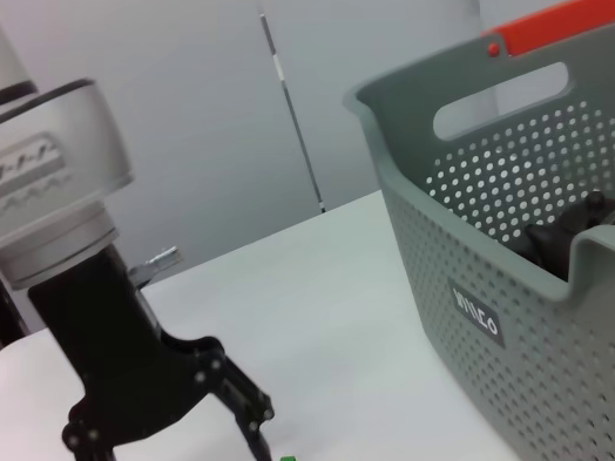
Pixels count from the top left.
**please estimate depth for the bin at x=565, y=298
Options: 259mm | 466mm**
259mm

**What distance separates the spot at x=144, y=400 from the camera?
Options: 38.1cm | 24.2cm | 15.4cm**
38.1cm

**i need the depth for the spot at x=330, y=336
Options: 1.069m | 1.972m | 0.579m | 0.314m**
0.579m

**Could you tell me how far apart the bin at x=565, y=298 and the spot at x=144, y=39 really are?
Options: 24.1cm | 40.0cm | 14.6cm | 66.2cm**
66.2cm

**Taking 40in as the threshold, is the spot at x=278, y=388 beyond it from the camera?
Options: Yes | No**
No

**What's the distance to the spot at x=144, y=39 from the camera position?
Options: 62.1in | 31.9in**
31.9in

